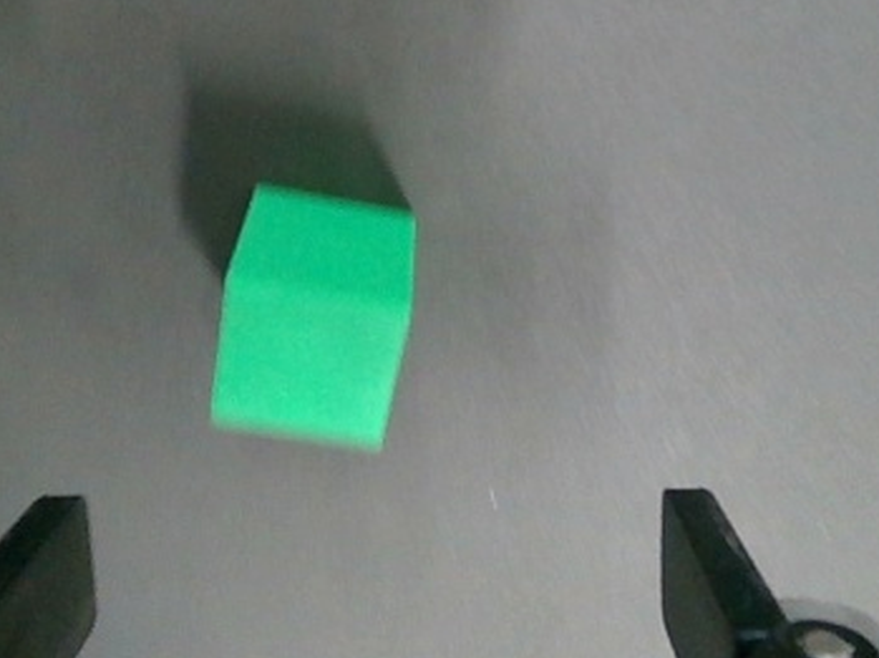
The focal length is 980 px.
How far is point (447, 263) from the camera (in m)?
0.211
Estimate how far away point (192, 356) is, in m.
0.223
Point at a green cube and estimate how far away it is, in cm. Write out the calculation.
Position in the image: (318, 278)
Opposite edges: (297, 436), (333, 197)
Apparent size = √((333 - 297)² + (436 - 197)²) = 242 px
Real size ≈ 4.8 cm
Depth = focal length × real size / apparent size = 980 × 4.8 / 242 = 19.4 cm
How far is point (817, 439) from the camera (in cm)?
23.5
